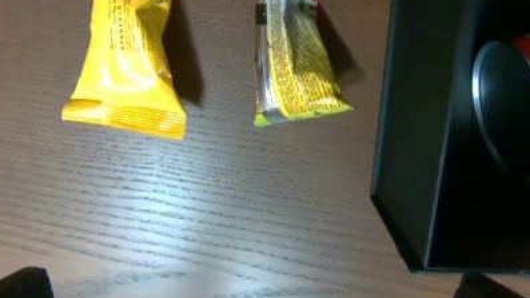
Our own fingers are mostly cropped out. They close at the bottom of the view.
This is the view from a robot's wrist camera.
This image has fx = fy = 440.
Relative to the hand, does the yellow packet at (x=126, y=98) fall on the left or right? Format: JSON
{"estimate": "left"}
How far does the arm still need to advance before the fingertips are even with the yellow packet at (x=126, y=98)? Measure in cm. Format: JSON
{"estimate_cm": 13.6}
